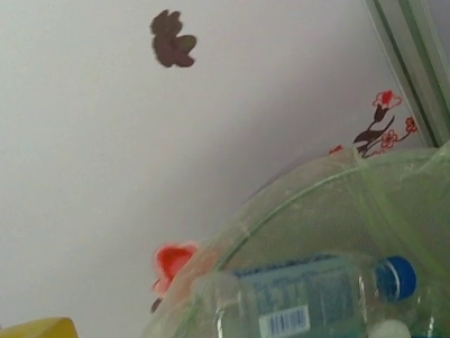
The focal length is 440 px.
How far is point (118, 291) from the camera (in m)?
0.367
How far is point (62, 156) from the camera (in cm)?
31.1
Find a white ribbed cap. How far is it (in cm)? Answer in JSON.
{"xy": [386, 334], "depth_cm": 30.8}
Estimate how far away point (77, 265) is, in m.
0.344
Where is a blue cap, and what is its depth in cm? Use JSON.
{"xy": [395, 275], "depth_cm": 33.1}
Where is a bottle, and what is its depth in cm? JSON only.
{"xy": [286, 309], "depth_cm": 25.9}
